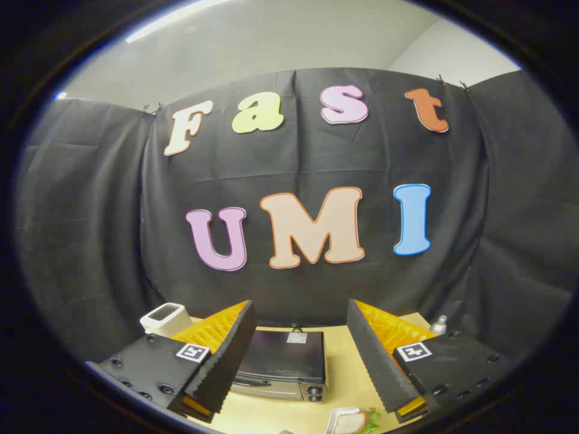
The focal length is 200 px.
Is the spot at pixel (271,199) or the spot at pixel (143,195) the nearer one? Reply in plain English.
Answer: Pretty sure it's the spot at pixel (271,199).
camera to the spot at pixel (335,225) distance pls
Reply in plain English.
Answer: It's 670 mm away.
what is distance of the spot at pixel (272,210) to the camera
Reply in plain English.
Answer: Somewhere near 698 mm.
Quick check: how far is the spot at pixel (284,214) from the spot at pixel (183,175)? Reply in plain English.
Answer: They're about 514 mm apart.
